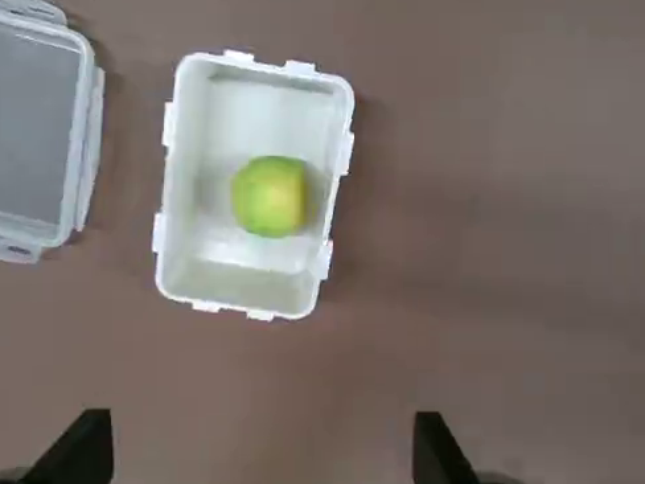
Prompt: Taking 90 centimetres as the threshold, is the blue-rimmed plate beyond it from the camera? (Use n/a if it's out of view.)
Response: n/a

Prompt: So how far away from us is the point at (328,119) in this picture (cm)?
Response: 52.8 centimetres.

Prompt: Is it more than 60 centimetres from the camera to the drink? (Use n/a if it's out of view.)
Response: n/a

